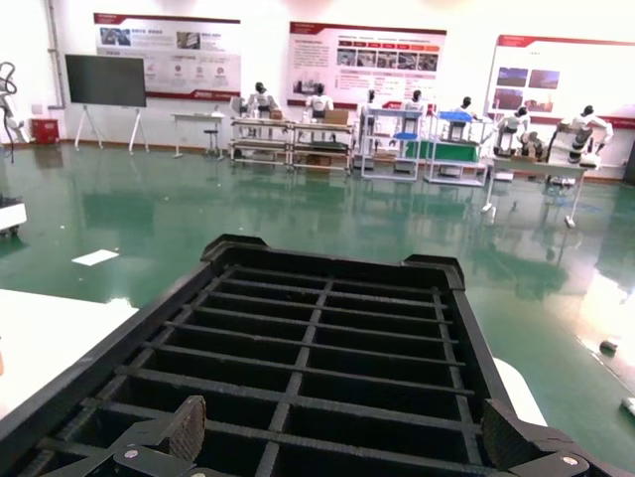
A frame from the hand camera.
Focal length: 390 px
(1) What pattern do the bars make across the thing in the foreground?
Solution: The bars cross to form a grid of rectangular openings.
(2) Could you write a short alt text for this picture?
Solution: A black gridded crate in the foreground of a bright room with a shiny green floor, with workbenches and posters along the far wall.
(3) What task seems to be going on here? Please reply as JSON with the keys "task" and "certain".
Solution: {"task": "a gripper is positioned over or near a black divided crate, perhaps to handle it or its contents", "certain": false}
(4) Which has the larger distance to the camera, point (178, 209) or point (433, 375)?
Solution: Point (178, 209).
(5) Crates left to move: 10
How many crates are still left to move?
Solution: 10 crates
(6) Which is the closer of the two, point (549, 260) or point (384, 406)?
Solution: Point (384, 406).
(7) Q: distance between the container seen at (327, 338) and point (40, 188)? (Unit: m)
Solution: 5.05 m.
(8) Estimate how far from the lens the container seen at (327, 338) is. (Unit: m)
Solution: 0.41 m.
